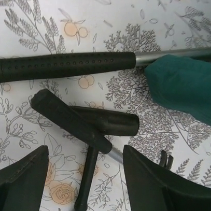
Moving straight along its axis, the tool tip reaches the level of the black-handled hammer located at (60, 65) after 6 cm.
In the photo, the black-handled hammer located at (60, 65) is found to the left of the gripper.
